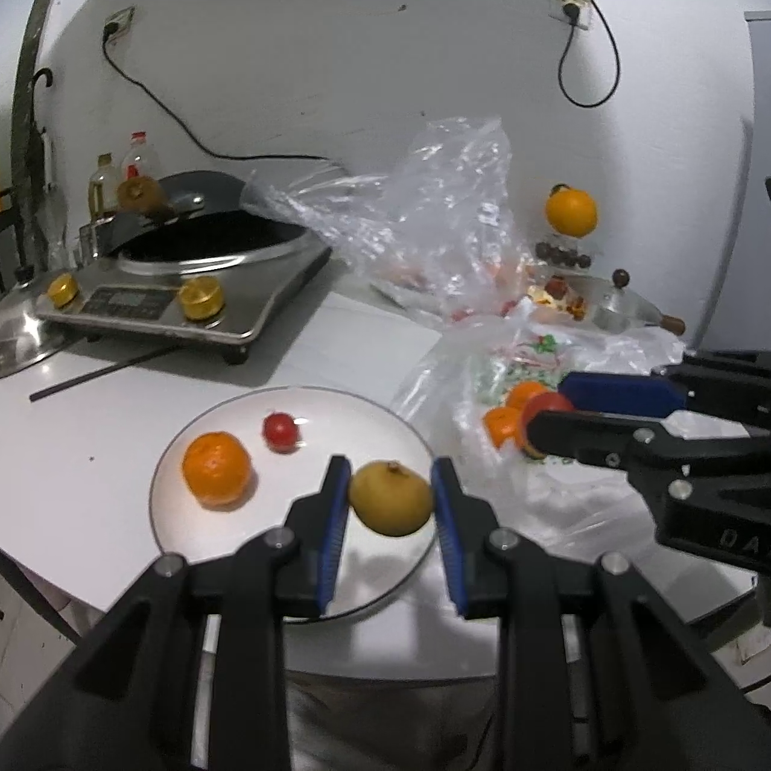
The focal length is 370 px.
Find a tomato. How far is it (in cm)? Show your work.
Pixel: (281, 432)
Opposite edges: (281, 412), (281, 453)
Size in pixels = 453 - 412 = 41 px
Real size ~ 2.8 cm
Depth = focal length * real size / size in pixels = 370 * 2.8 / 41 = 25.3 cm
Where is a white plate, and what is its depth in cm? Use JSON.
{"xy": [338, 423], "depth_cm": 26.9}
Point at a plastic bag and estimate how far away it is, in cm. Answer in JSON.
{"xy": [428, 230], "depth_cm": 40.3}
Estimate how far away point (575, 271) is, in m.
0.591
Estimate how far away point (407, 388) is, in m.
0.291
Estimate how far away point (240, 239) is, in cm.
39.2
